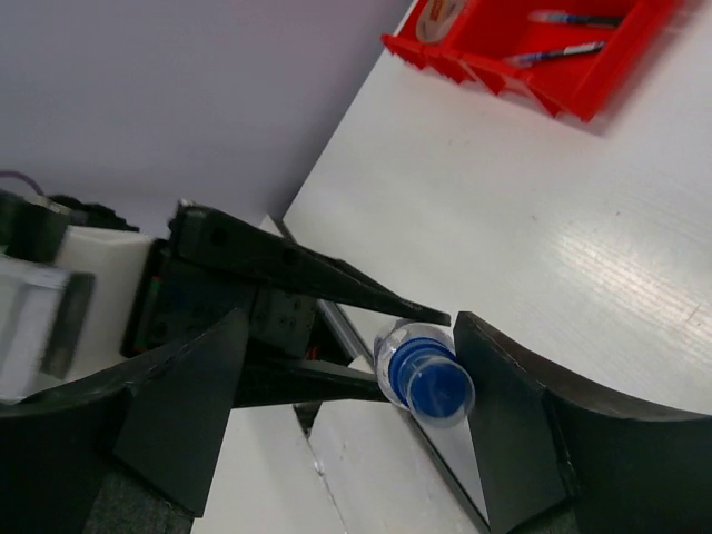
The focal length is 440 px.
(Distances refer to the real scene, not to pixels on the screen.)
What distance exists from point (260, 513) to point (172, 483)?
0.606 metres

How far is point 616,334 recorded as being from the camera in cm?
34.8

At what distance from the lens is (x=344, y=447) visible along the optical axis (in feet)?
1.718

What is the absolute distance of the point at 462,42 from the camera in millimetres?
480

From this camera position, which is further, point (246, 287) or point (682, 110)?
point (682, 110)

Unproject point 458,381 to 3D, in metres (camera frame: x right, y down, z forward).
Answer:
(0.024, 0.030, 0.113)

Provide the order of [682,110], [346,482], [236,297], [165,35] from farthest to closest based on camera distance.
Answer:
[165,35], [346,482], [682,110], [236,297]

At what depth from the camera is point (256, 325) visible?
211 millimetres

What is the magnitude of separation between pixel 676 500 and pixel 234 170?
78.0cm

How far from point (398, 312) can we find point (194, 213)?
95mm

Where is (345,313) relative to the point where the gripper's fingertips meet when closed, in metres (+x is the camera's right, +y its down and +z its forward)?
(-0.022, 0.049, 0.452)

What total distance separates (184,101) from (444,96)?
394 mm

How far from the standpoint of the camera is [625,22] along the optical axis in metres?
0.370

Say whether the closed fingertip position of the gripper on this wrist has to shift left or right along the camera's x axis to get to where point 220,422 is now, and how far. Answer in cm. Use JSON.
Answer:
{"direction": "left", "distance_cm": 3.5}

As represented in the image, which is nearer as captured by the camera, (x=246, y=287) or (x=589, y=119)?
(x=246, y=287)

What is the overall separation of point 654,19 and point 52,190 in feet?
2.540

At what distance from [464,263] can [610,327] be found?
16.3 cm

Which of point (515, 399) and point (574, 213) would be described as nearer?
point (515, 399)

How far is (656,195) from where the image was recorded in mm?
355

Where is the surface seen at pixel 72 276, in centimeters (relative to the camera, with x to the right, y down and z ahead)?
(-9.5, 0.4, 14.0)

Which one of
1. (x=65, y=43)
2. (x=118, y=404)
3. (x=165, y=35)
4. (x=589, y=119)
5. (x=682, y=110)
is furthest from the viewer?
(x=165, y=35)

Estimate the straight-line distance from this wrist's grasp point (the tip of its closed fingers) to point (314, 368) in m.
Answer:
0.058

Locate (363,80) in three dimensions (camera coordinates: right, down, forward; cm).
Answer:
(-0.4, -32.6, 77.3)

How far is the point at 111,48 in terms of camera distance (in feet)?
1.933

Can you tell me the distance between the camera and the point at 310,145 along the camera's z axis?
794mm

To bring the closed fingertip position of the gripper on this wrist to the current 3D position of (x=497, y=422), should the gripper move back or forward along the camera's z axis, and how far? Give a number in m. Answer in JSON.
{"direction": "back", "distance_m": 0.050}

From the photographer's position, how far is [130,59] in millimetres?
606
